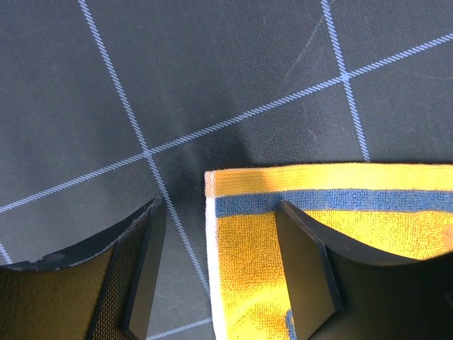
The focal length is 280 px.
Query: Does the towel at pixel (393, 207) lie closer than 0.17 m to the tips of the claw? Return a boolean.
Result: true
